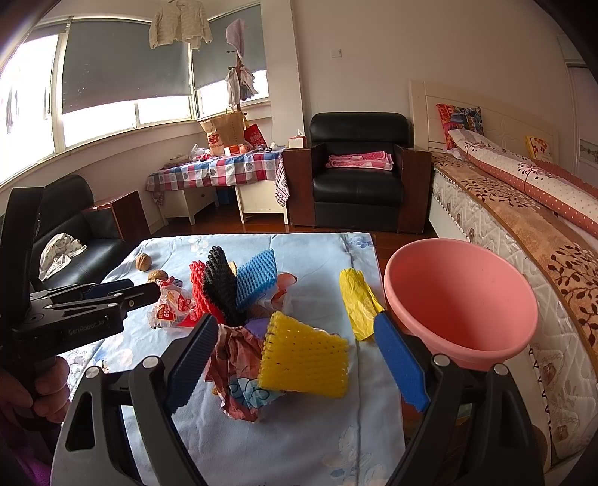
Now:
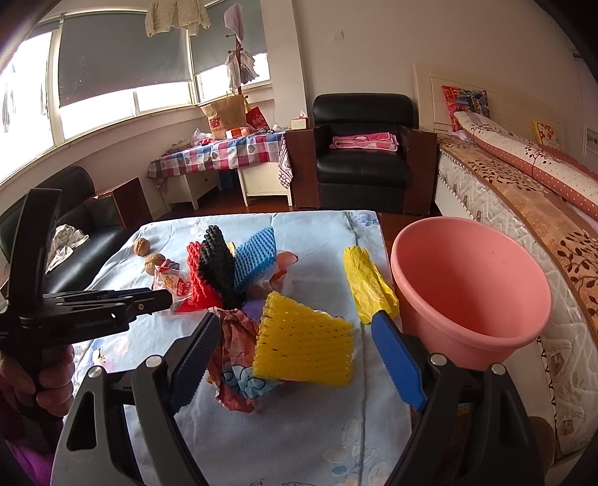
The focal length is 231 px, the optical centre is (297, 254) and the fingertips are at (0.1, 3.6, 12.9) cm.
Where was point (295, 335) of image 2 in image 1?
[296, 351]
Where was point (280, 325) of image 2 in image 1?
[283, 341]
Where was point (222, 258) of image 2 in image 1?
[225, 278]
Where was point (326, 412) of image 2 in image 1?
[324, 421]
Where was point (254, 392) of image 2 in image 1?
[259, 402]
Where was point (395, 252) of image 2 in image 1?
[388, 273]
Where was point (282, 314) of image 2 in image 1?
[284, 331]
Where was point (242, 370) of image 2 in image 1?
[247, 382]
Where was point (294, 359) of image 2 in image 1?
[296, 372]
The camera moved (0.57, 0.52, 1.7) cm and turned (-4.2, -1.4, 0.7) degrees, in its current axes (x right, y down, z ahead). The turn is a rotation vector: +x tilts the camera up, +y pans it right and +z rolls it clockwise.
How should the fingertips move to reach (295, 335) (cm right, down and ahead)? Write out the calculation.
Match in image 1: (296, 351)
Lens distortion: small
Corrected for the turn = (296, 351) rotated by (4.2, 1.4, -0.7) degrees = (303, 332)
Parallax in x = 303 − 295 = 8 px, too small to triangulate
Depth by eye ≈ 14.7 cm
Right of the camera ≈ -0.1 cm
Down from the camera ≈ 5.4 cm
Offset = (right, down, depth) − fingertips = (-0.1, 5.4, 14.7) − (0.1, 3.6, 12.9) = (-0.2, 1.8, 1.8) cm
Between the fingers? no
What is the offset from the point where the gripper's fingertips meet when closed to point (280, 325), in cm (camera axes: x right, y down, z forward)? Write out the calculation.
Match in image 1: (283, 341)
Lens distortion: small
Corrected for the turn = (283, 341) rotated by (4.2, 1.4, -0.7) degrees = (290, 322)
Parallax in x = 290 − 280 = 10 px
Pixels from centre = 290 − 297 = -7 px
Depth = (focal length × move right − pixels from centre × move ahead) / parallax = (231 × 0.57 − (-7) × 1.7) / 10 = (131.67 − (-11.9)) / 10 = 143.57 / 10 = 14.4 cm
Right of the camera ≈ -1.1 cm
Down from the camera ≈ 4.6 cm
Offset = (right, down, depth) − fingertips = (-1.1, 4.6, 14.4) − (0.1, 3.6, 12.9) = (-1.2, 1.0, 1.5) cm
Between the fingers? maybe
